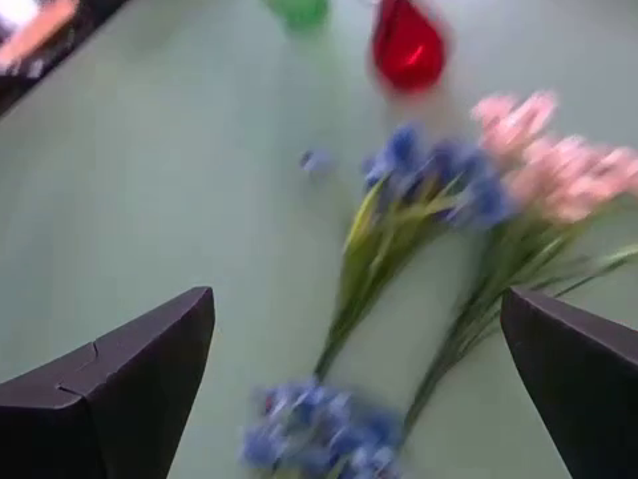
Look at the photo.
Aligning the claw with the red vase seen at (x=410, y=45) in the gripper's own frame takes 5.3 centimeters to the right and 7.6 centimeters up.
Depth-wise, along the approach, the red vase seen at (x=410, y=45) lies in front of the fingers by 27.6 centimeters.
